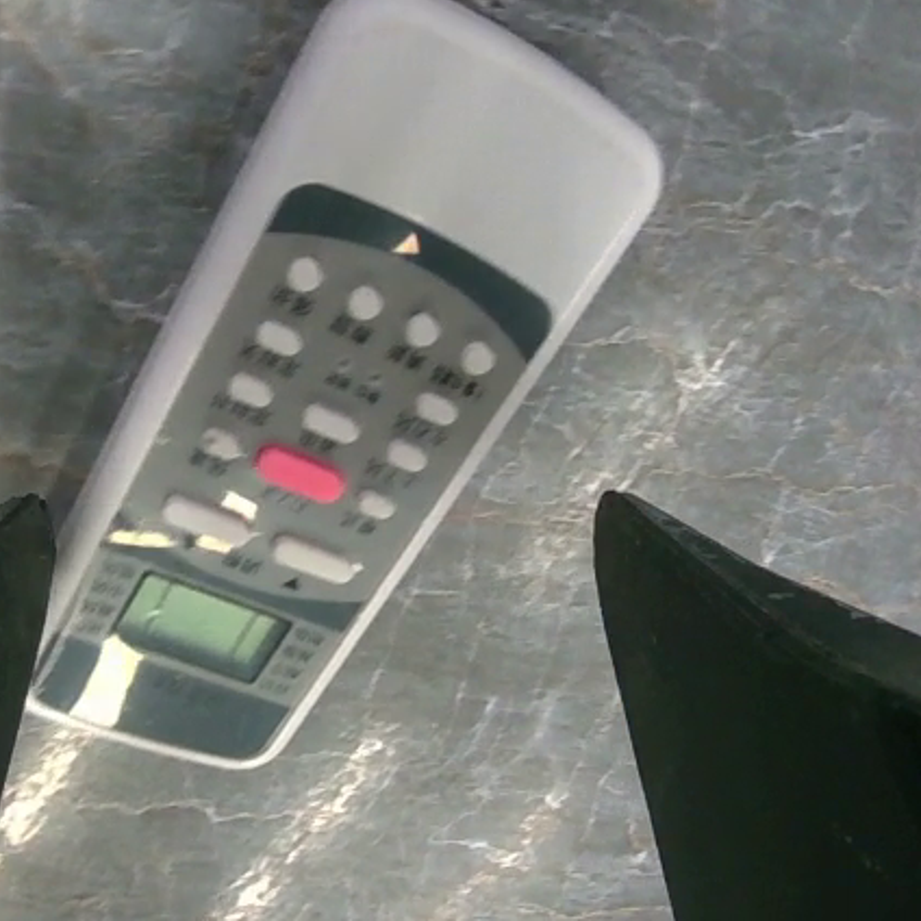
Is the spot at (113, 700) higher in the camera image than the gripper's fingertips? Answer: No.
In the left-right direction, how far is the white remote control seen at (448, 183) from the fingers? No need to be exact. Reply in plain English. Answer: Best guess: 18 mm right.
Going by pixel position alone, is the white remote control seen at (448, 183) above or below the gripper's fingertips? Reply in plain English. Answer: In the image, the white remote control seen at (448, 183) is above the gripper's fingertips.
